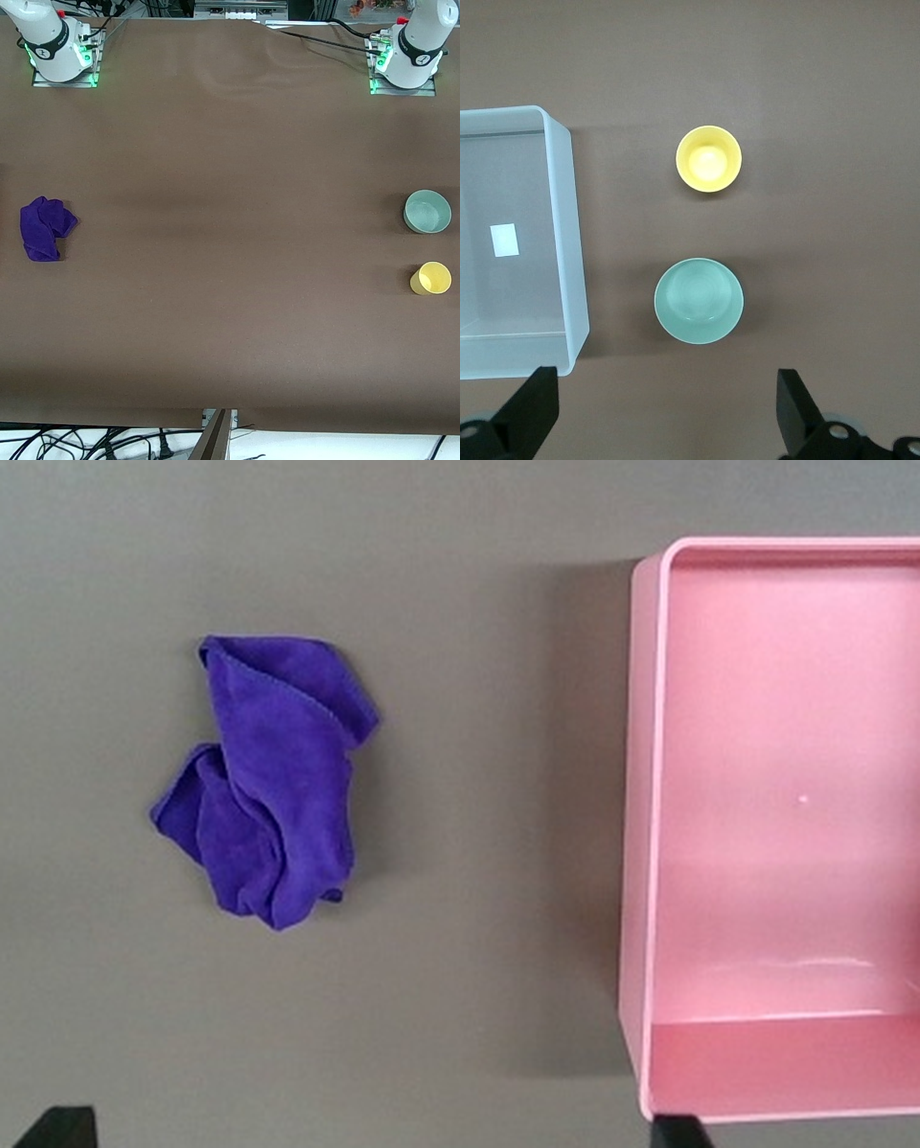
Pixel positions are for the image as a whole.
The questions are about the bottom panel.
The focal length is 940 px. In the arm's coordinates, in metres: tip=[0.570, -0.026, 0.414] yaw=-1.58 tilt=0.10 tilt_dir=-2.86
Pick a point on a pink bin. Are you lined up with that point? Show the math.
Pink bin: pixel (642, 836)
Going straight down, the gripper lands at: (400, 746)
Offset right in the picture ≈ 0.133 m
Offset up in the picture ≈ -0.044 m
Picture right, in the arm's axes = (cos(yaw), sin(yaw)) = (cos(-1.58), sin(-1.58)) = (-0.009, -1.000)
Picture up, in the arm's axes = (-sin(yaw), cos(yaw)) = (1.000, -0.009)
Move = offset right × picture right + offset up × picture up = 0.133 × (-0.009, -1.000) + (-0.044) × (1.000, -0.009) = (-0.045, -0.133) m
Goal = tip + move = (0.570, -0.026) + (-0.045, -0.133) = (0.525, -0.159) m
Length of the move = √((-0.045)² + (-0.133)²) = 0.140 m
Lined up (within 0.02 m)? 0.140 ≥ 0.02, so no
